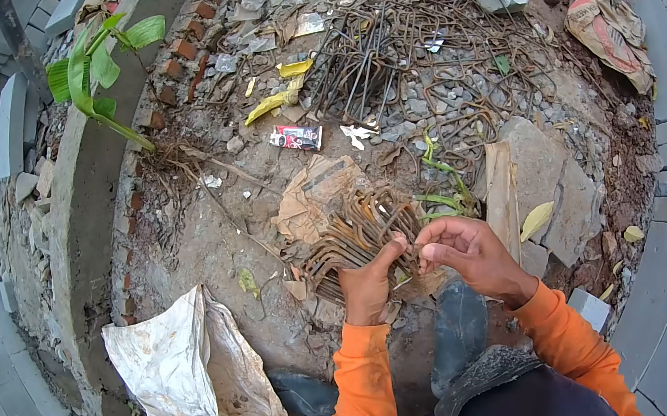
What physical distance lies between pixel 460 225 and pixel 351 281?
0.482 feet

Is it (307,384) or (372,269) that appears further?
(307,384)

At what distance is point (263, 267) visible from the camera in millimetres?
550

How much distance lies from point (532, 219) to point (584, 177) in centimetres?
20.1

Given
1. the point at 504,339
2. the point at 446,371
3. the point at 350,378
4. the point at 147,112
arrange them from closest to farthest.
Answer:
the point at 350,378 → the point at 446,371 → the point at 504,339 → the point at 147,112

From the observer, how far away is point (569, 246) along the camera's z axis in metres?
0.44

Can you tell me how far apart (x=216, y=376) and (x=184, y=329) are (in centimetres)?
15.2

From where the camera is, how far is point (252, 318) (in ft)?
1.81

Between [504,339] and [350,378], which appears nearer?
[350,378]

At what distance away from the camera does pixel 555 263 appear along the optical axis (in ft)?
1.69

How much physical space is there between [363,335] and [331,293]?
0.09 meters

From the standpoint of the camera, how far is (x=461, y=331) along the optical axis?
1.447 feet

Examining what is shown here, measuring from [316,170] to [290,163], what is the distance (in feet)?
0.20

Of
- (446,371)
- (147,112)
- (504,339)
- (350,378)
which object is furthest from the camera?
(147,112)

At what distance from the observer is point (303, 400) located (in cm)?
47.7

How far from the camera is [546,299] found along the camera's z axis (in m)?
0.24

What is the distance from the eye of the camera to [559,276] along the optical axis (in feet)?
1.73

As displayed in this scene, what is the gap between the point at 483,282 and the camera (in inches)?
10.23

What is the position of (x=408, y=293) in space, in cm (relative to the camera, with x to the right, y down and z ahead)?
(14.7, 16.9, 51.1)

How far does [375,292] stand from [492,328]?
1.234 ft

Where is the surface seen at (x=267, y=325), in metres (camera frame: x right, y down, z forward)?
(-0.148, 0.256, 0.552)

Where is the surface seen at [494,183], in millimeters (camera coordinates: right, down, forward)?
(291, -48, 437)

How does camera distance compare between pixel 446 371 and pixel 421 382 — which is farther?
pixel 421 382
